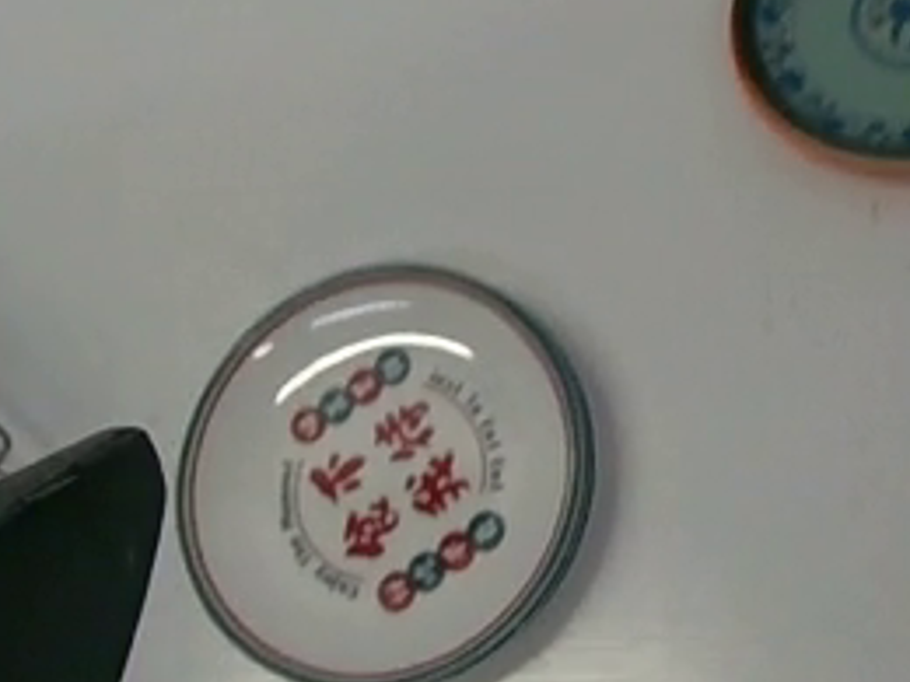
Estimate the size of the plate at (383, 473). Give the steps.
Actual size ≈ 18.3 cm
Opposite edges: (229, 634), (538, 325)
Size in the image = √((538 - 229)² + (634 - 325)²) = 437 px
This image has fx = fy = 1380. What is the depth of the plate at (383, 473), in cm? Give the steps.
Distance from the camera = focal length · actual size / size in the image = 1380 · 18.3 / 437 = 57.8 cm
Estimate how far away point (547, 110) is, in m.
0.632
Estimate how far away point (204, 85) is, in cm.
68.6
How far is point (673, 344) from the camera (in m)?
0.578
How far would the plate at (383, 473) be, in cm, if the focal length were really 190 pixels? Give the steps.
Distance from the camera = focal length · actual size / size in the image = 190 · 18.3 / 437 = 8.0 cm
